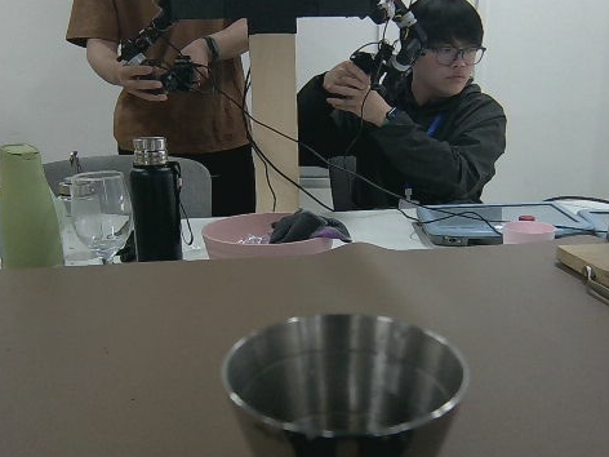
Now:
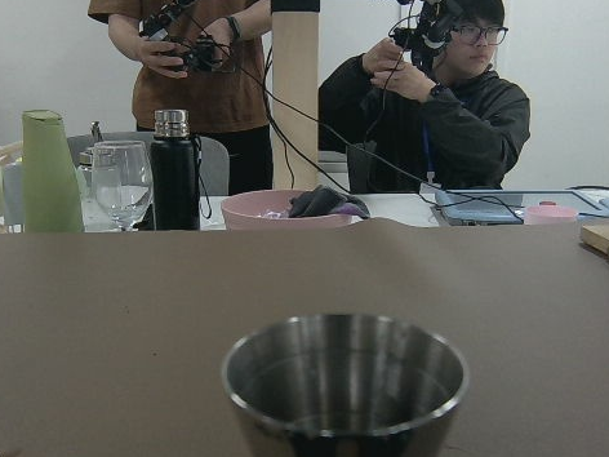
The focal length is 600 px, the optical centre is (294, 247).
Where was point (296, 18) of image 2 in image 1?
[273, 40]
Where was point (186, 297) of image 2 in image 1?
[166, 333]
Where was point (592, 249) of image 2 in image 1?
[569, 270]
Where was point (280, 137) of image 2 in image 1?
[261, 158]
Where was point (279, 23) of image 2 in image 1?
[256, 46]
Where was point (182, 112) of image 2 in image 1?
[161, 140]
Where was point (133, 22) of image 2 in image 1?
[112, 46]
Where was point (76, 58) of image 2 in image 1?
[56, 81]
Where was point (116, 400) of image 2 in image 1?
[95, 449]
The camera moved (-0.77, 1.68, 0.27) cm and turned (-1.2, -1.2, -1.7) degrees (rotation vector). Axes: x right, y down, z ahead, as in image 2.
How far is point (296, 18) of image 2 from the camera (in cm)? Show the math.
In image 1: (273, 40)
Lens distortion: small
Corrected for the turn = (273, 40) rotated by (1.2, 1.2, 1.7) degrees = (292, 26)
Shift in y = 26 − 18 = 8 px, too small to triangulate
Depth by eye ≈ 121.0 cm
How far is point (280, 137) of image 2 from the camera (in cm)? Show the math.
In image 1: (261, 158)
Lens distortion: small
Corrected for the turn = (261, 158) rotated by (1.2, 1.2, 1.7) degrees = (276, 144)
Shift in y = 144 − 137 = 7 px, too small to triangulate
Depth by eye ≈ 126.8 cm
